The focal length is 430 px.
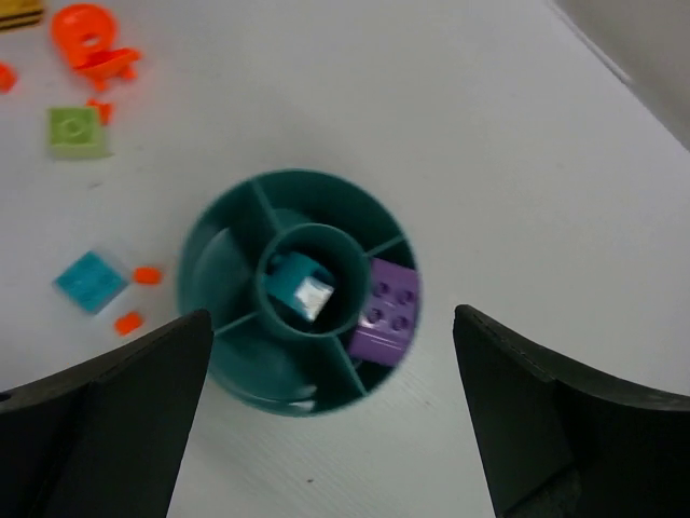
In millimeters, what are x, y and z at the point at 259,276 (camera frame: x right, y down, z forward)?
(-46, 8, 222)

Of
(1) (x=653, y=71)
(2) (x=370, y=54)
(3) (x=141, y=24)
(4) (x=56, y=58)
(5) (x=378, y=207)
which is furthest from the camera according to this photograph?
(1) (x=653, y=71)

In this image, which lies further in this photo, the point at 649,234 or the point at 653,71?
the point at 653,71

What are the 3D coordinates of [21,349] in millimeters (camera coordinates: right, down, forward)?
(-218, 58, 282)

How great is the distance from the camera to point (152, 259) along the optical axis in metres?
0.319

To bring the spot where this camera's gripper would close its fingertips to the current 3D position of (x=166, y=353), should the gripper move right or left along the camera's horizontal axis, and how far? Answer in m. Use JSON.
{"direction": "left", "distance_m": 0.043}

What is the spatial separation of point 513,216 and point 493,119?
0.351 feet

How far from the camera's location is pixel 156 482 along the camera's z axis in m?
0.106

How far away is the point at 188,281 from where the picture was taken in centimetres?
26.7

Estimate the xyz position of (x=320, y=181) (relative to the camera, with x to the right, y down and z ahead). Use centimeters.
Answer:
(-1.7, -5.3, 27.9)

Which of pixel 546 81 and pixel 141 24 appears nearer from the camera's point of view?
pixel 141 24

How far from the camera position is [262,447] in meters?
0.311

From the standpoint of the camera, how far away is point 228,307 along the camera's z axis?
30.7cm

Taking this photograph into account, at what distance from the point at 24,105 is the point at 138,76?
0.085 meters

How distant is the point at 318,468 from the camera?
319 mm

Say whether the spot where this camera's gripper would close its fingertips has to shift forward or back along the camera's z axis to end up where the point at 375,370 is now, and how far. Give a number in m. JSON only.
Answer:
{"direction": "forward", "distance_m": 0.109}

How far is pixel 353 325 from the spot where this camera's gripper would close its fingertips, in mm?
97

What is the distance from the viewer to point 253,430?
0.312 metres

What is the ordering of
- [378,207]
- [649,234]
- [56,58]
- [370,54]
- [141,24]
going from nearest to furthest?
[378,207] → [56,58] → [141,24] → [370,54] → [649,234]

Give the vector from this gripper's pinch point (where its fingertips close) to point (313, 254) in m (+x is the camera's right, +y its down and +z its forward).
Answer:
(-0.016, -0.024, 0.115)

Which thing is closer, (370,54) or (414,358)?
(414,358)

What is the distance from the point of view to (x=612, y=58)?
1.738 ft

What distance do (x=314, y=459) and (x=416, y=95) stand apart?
1.127ft

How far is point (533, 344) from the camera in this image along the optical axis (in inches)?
4.07

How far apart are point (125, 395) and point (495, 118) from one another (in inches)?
17.59

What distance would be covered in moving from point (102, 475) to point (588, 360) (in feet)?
1.436

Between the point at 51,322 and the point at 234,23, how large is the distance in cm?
29.2
